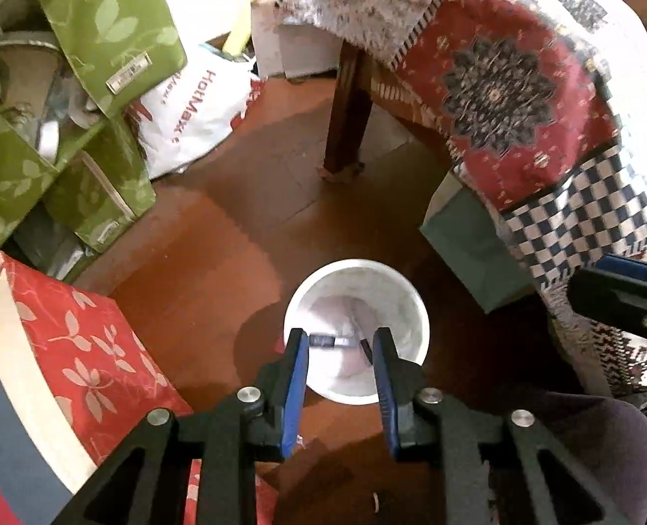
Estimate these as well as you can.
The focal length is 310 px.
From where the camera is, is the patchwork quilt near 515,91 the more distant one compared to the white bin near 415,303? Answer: No.
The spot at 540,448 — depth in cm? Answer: 4.9 cm.
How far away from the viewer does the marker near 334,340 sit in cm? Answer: 51.5 cm.
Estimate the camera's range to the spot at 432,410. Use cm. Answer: 7.0 cm.
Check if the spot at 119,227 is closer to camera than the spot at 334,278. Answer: No.
